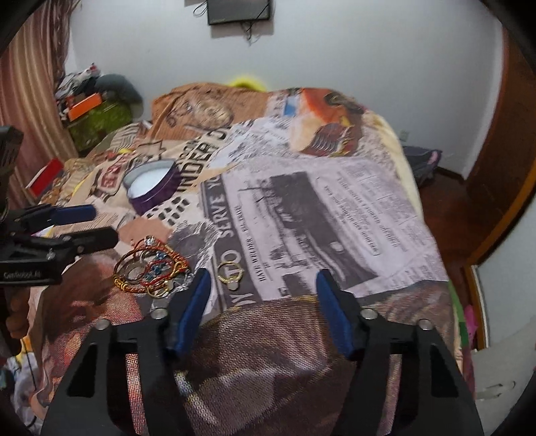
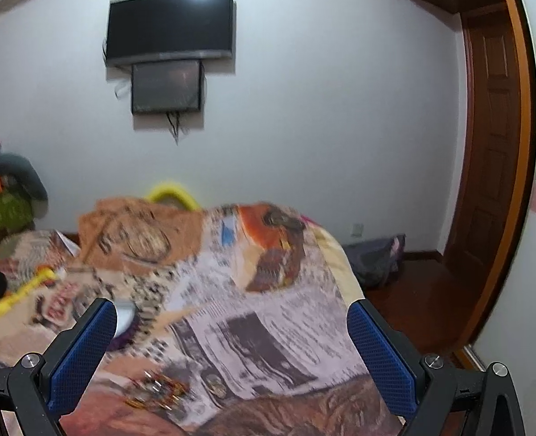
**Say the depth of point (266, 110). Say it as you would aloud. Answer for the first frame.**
Sixty-three centimetres

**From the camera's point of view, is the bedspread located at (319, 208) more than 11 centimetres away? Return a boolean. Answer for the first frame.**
True

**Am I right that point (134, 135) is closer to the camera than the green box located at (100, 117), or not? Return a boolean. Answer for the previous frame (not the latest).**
True

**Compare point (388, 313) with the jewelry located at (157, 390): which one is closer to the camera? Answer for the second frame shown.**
The jewelry located at (157, 390)

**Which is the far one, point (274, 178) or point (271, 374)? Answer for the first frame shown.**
Point (274, 178)

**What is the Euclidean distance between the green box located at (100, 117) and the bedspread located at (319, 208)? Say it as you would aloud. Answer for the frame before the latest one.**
One hundred sixty-nine centimetres

